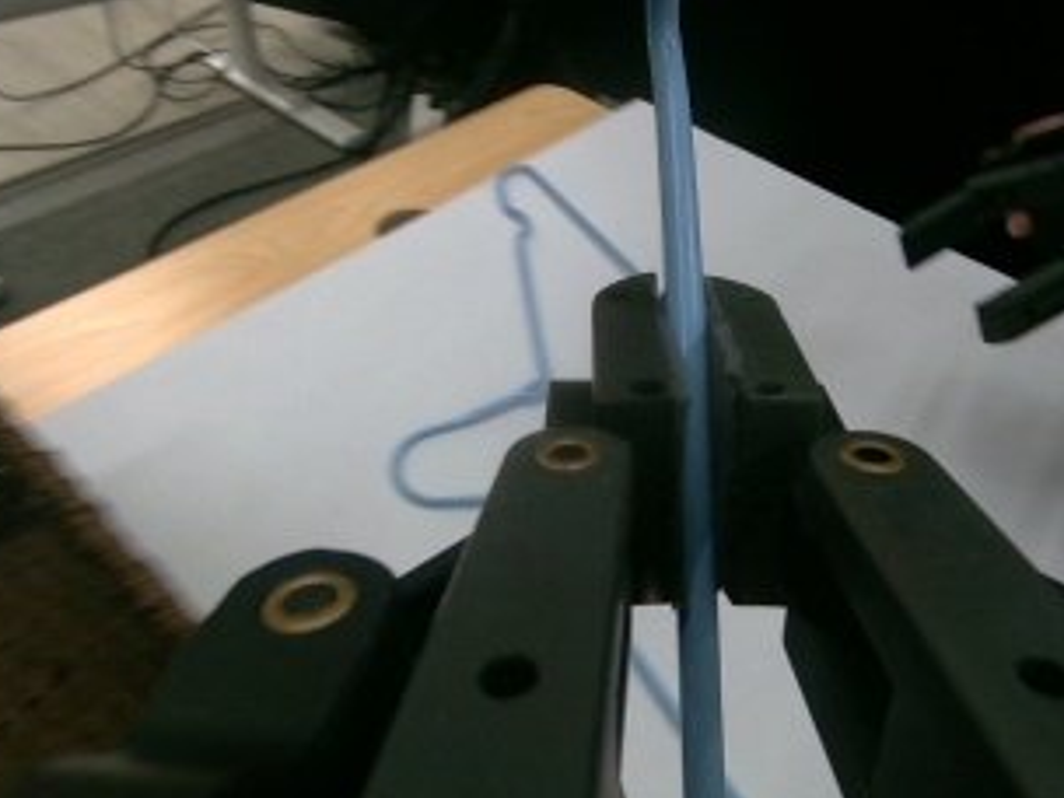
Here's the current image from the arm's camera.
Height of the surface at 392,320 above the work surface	0 centimeters
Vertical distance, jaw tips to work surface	23 centimeters
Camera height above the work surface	31 centimeters
